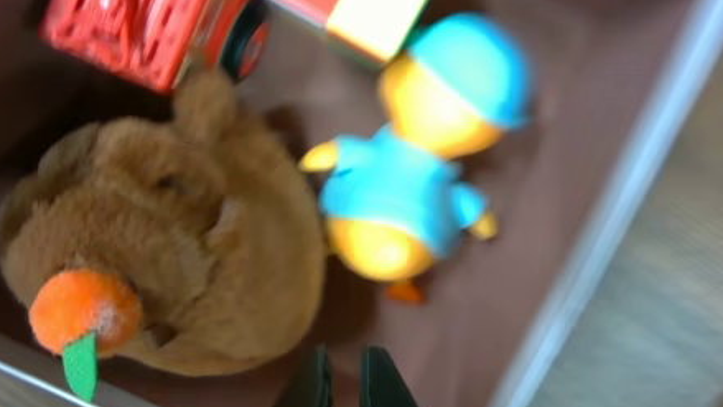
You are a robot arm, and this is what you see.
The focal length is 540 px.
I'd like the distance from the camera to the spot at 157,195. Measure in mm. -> 137 mm
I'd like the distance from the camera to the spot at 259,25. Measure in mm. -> 206 mm
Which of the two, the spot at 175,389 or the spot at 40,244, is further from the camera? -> The spot at 175,389
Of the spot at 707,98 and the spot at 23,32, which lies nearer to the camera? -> The spot at 23,32
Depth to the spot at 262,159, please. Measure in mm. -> 186 mm
